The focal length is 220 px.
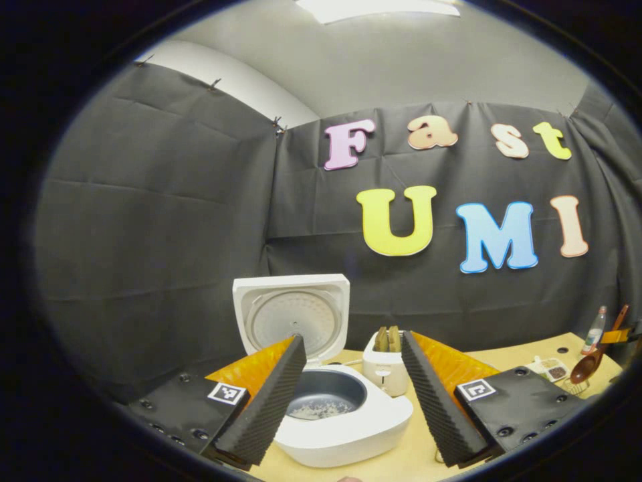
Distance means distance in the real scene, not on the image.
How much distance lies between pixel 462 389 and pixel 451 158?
3.275ft

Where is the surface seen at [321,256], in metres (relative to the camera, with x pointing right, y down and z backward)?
(0.001, 0.082, -1.018)

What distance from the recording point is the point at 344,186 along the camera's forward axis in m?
1.030

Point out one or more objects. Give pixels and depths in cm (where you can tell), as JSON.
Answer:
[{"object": "white hinged lid", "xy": [292, 314], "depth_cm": 45.2}, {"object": "small wire basket", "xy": [574, 386]}, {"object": "white rice cooker", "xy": [348, 418]}]

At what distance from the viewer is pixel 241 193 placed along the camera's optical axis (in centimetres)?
106.9

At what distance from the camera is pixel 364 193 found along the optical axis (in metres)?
0.950

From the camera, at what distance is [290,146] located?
128.4 centimetres

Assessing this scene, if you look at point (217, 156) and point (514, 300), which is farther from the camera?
point (217, 156)

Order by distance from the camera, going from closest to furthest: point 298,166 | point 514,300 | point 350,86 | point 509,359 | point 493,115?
point 509,359 < point 514,300 < point 493,115 < point 298,166 < point 350,86

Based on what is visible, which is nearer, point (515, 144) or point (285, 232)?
point (515, 144)

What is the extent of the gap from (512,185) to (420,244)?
0.515 m

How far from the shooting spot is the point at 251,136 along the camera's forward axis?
1137mm

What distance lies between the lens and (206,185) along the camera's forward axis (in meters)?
0.874

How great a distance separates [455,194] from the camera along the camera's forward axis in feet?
2.441

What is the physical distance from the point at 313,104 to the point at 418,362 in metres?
3.523

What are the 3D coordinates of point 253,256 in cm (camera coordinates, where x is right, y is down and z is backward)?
(-36.8, 9.0, -110.9)

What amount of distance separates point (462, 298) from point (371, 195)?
64.4 centimetres

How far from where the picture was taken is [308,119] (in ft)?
9.041
